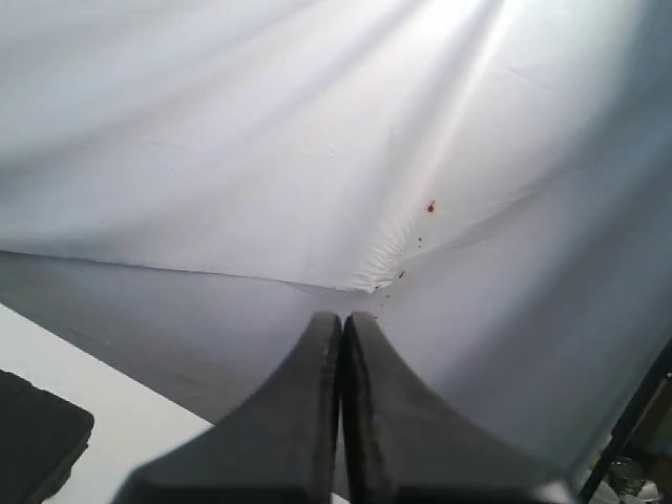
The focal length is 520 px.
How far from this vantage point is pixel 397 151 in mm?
930

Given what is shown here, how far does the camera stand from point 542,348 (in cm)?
99.0

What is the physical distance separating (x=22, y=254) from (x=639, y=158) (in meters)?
1.172

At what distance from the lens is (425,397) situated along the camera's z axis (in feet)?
0.263

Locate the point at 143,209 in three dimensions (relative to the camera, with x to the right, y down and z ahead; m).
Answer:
(-0.366, -0.042, 0.994)

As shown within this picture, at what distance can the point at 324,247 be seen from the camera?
0.975 meters

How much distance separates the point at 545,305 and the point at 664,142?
1.136 ft

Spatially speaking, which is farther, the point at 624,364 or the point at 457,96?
the point at 624,364

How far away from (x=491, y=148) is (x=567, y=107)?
5.50 inches

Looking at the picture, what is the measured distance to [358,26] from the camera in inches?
35.29

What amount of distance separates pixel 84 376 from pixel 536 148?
0.799 metres

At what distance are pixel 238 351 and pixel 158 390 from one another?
19.0cm

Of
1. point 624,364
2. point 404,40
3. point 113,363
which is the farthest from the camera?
point 113,363

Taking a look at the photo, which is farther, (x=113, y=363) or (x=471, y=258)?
(x=113, y=363)

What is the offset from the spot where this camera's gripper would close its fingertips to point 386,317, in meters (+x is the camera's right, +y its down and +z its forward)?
(0.100, 0.135, 0.894)

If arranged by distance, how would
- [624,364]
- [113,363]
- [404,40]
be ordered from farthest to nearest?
1. [113,363]
2. [624,364]
3. [404,40]

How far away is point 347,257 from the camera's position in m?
0.966

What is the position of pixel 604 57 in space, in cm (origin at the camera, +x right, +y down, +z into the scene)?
(45.3, -29.3, 87.9)

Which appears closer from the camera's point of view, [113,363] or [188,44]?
[188,44]

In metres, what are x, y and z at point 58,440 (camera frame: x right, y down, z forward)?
(-0.258, 0.195, 0.487)

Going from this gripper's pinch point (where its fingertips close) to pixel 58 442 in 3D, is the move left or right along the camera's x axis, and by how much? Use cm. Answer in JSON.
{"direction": "left", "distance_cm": 25.8}

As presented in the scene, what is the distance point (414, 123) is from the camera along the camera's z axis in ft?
3.011

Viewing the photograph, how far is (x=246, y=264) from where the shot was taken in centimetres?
100.0

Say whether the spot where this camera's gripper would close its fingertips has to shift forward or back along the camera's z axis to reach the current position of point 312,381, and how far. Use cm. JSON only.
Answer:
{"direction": "back", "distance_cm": 3.6}

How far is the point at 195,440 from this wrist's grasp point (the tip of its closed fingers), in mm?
59

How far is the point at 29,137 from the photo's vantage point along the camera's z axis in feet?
3.239

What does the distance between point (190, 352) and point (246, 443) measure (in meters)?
1.043
